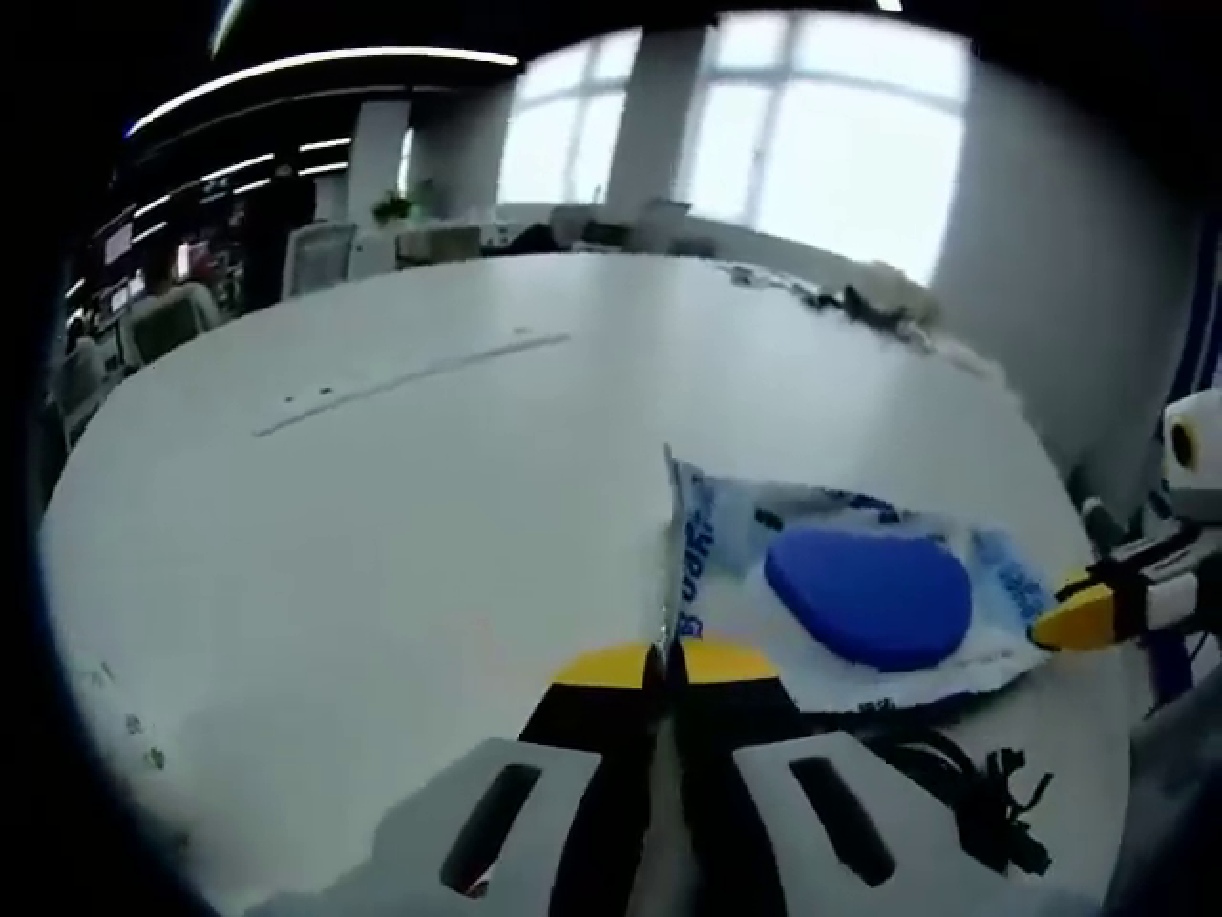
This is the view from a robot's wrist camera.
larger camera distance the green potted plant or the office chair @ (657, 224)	The green potted plant
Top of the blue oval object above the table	0.017 m
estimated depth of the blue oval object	0.139 m
